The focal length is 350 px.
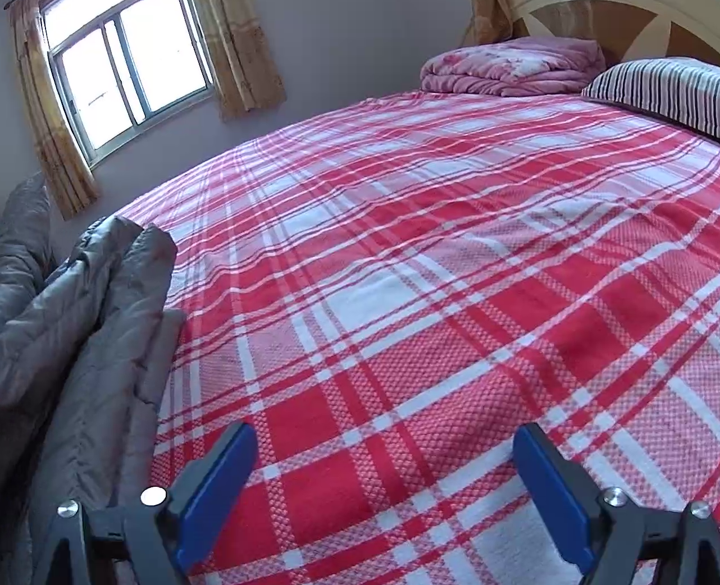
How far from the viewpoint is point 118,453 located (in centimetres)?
14.7

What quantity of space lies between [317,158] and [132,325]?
434mm

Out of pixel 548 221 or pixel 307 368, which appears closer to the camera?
pixel 307 368

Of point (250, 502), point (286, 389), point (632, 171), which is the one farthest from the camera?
point (632, 171)

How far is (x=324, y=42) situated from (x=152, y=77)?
1066mm

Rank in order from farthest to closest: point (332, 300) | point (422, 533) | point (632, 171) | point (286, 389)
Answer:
point (632, 171), point (332, 300), point (286, 389), point (422, 533)

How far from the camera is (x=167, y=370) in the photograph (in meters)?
0.21

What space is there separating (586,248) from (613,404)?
0.383ft

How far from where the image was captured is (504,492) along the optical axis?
0.10 m

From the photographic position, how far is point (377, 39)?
173.8 cm

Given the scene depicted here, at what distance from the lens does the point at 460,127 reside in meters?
0.52

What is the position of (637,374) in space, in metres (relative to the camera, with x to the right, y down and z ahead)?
(0.119, 0.032, 0.110)

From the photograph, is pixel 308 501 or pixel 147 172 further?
pixel 147 172

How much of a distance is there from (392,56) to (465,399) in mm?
2303

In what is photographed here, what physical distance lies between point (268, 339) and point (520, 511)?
0.16 m

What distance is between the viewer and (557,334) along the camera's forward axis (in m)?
0.14

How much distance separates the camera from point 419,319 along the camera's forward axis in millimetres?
177

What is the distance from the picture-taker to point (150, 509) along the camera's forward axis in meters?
0.06

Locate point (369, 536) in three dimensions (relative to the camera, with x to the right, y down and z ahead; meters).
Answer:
(0.002, 0.083, 0.098)

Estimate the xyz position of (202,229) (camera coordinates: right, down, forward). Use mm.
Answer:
(-213, -90, 432)

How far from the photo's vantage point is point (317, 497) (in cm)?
11.4

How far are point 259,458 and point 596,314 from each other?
0.17 metres

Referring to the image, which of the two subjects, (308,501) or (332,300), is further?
(332,300)
